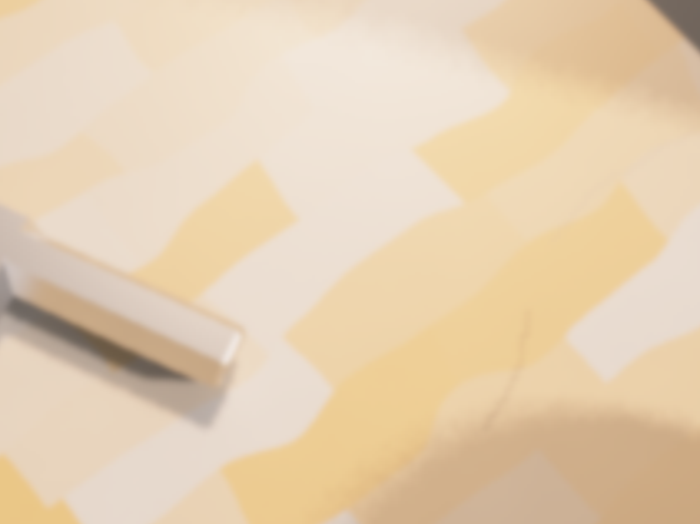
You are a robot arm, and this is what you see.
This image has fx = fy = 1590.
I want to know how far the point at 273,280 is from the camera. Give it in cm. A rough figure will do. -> 23 cm
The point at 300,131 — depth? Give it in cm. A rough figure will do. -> 24 cm
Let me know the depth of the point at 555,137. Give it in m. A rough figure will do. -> 0.24 m
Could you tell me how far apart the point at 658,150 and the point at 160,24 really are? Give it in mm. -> 75 mm
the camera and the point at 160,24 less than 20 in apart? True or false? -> true
